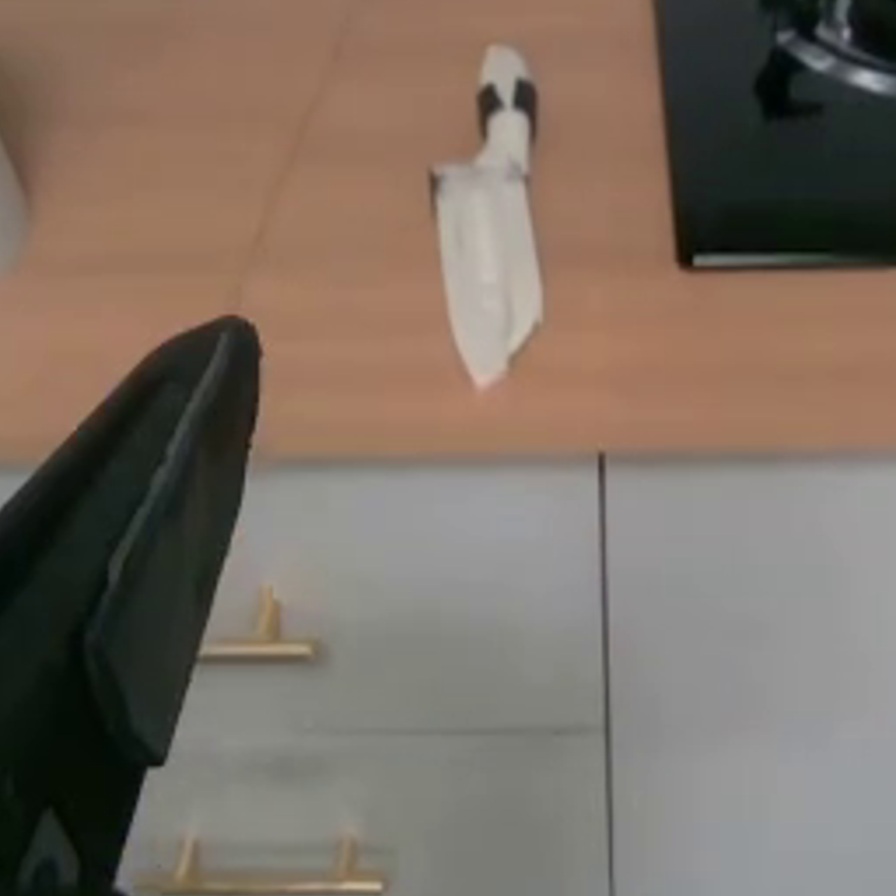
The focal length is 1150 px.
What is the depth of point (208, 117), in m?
0.600
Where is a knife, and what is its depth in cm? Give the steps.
Location: (481, 190)
Opposite edges: (439, 217), (530, 216)
Apparent size = √((530 - 439)² + (217 - 216)²) = 91 px
Actual size ≈ 4.0 cm
Depth = focal length × actual size / apparent size = 1150 × 4.0 / 91 = 50.5 cm
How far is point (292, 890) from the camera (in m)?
0.700
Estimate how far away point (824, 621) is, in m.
0.525
